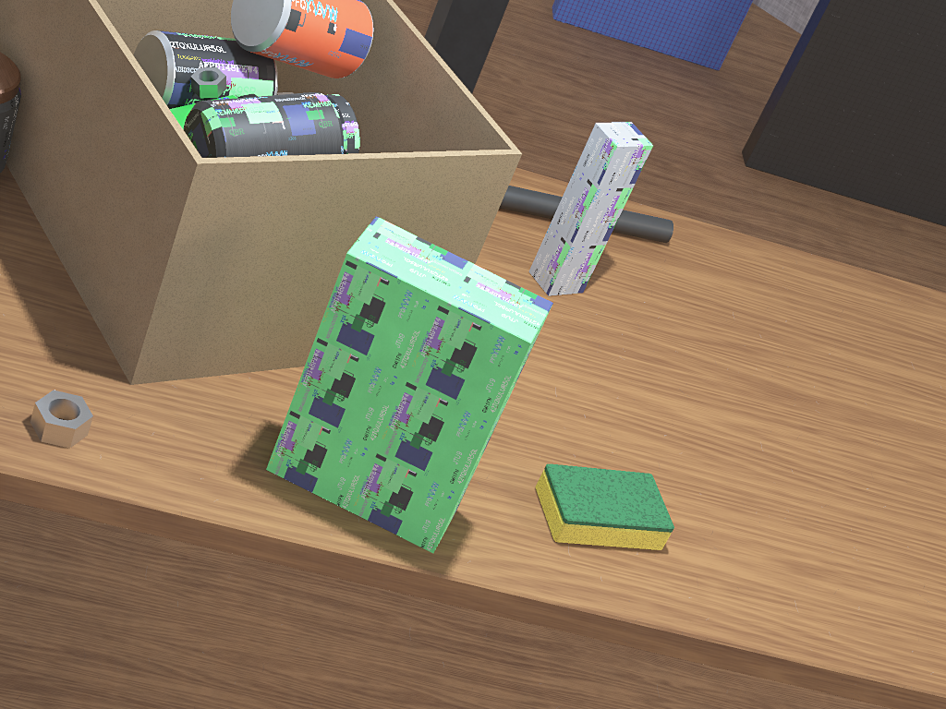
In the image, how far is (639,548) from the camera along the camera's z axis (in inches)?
59.70

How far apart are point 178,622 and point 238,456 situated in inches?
45.91

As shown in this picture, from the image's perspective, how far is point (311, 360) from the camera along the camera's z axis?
136.6cm

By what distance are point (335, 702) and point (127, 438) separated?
119.6cm

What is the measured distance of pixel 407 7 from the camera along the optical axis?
13.886 feet

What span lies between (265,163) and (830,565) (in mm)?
613

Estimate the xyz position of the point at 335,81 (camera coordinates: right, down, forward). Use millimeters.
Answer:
(-130, -258, 1718)

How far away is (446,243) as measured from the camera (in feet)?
5.035

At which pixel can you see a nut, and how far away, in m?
(57,426), 1.365 m

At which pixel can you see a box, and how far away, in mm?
[590, 208], 1702 mm

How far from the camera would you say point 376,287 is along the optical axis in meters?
1.315

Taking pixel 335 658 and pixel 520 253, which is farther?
pixel 335 658

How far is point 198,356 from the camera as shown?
4.840 ft

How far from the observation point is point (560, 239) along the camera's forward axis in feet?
5.706

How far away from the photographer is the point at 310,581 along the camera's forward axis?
2.691 meters

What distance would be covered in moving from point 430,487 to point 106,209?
0.350 metres

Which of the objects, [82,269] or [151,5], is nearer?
[82,269]

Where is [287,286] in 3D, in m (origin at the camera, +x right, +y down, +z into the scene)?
(-0.150, -0.055, 1.472)

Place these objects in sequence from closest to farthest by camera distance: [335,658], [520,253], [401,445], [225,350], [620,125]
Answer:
[401,445] → [225,350] → [620,125] → [520,253] → [335,658]
